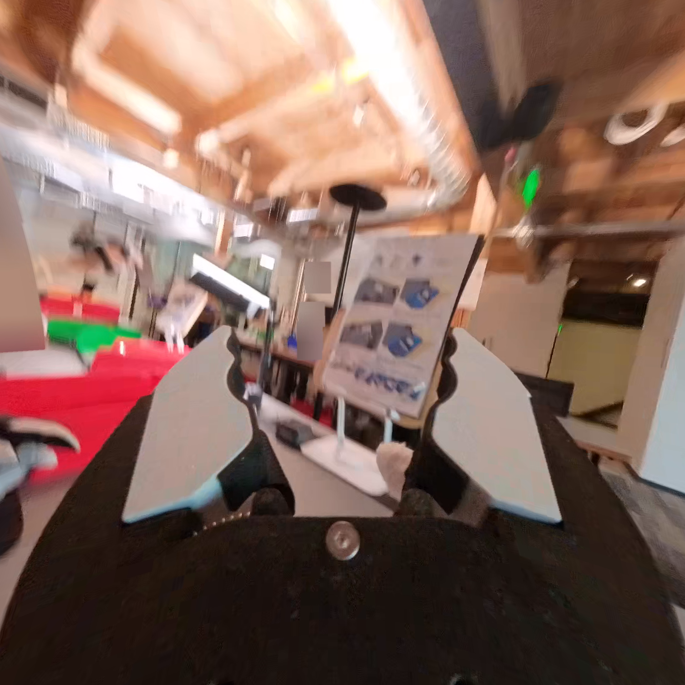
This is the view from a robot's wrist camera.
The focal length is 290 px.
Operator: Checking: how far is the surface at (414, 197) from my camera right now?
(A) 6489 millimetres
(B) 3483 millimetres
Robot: B
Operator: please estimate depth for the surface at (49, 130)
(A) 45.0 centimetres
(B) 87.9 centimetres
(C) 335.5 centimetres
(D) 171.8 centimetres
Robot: C
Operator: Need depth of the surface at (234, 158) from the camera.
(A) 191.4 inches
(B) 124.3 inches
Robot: A
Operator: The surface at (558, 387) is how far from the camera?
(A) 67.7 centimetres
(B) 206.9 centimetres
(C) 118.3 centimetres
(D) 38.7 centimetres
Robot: B
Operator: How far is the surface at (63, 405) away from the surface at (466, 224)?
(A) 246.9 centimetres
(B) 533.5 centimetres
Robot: B
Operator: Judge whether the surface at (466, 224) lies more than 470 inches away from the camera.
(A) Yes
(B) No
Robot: B
